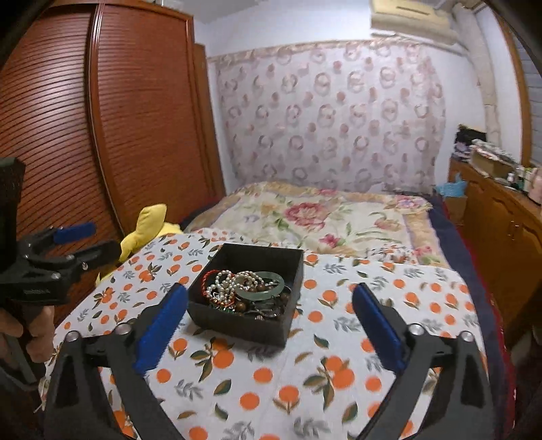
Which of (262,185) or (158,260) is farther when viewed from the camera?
(262,185)

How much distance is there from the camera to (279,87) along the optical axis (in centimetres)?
170.7

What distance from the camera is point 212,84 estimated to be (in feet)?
6.050

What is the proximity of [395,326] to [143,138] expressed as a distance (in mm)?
1099

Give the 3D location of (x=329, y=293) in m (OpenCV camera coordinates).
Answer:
(0.087, 0.095, 0.285)

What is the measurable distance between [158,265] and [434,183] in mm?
2261

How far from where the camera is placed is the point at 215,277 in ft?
0.980

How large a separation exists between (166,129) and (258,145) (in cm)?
127.8

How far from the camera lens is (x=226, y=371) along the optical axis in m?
0.196

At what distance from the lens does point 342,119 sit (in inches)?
66.17

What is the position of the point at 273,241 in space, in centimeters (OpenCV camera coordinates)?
(1.8, 5.7, 92.1)

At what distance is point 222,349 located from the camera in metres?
0.222

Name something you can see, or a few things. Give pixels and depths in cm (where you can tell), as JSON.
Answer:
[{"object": "orange-print tablecloth", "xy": [305, 366], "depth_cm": 19.4}, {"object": "yellow plush toy", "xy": [149, 227], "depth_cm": 60.2}, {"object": "pearl strand", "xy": [222, 279]}, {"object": "pale green bangle", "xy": [268, 289]}, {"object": "black open box", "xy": [237, 325], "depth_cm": 21.6}, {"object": "floral quilt", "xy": [322, 217], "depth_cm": 109.1}]

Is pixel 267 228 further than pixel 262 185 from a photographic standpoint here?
No

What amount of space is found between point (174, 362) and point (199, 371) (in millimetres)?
38

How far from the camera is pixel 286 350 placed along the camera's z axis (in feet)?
0.708

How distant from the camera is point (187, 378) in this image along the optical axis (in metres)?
0.184
